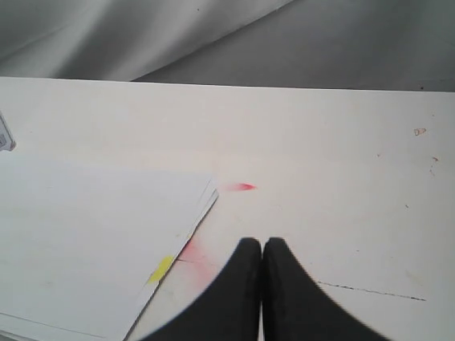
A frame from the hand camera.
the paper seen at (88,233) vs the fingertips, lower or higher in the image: higher
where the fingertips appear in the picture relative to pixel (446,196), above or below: below
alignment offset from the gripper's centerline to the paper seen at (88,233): 17 centimetres left, 12 centimetres down
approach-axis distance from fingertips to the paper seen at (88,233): 25 centimetres
